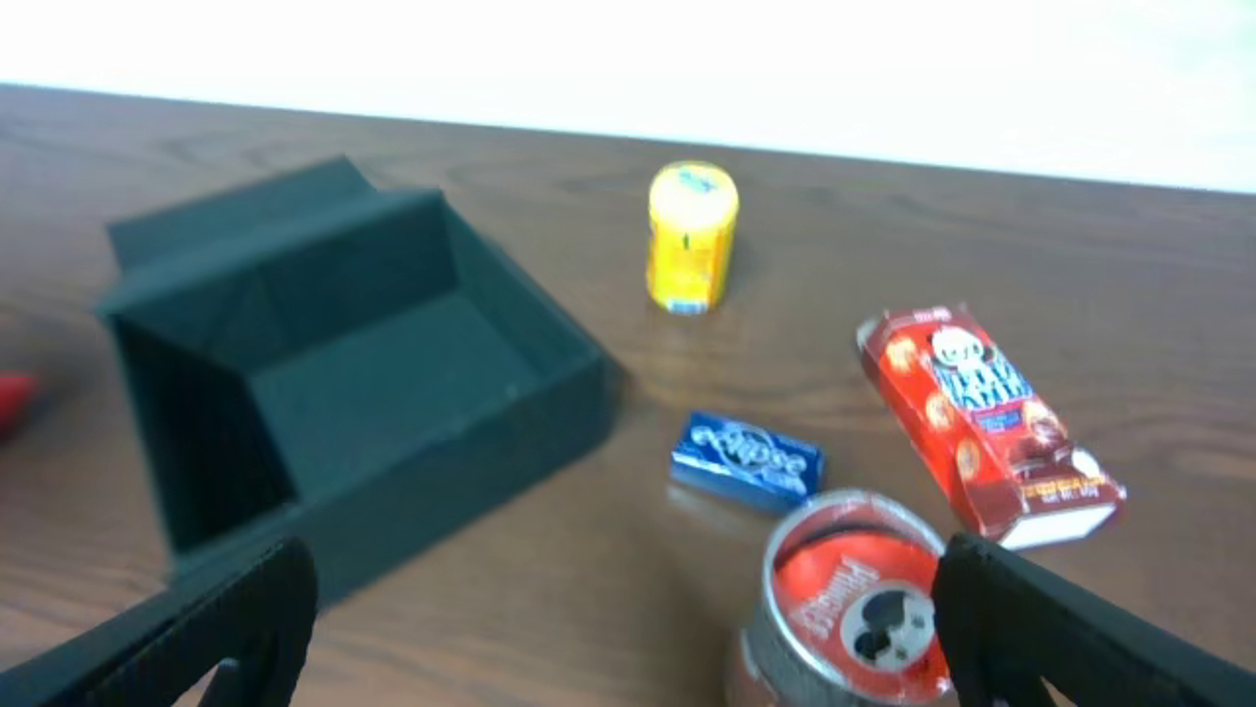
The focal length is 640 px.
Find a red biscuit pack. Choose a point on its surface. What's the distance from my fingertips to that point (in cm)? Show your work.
Where the fingertips would meet: pixel (620, 584), depth ≈ 9.5 cm
Red biscuit pack: pixel (1031, 491), depth ≈ 30.3 cm
Forward = object depth - fingertip depth = 30.3 - 9.5 = 20.8 cm
Right of the fingertips ≈ 19.7 cm
Down from the fingertips ≈ 3.3 cm
Distance = √(forward² + right² + down²) = √(20.8² + 19.7² + 3.3²) = 28.8 cm
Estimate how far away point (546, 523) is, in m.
0.337
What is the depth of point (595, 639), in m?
0.295
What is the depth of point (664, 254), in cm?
42.1
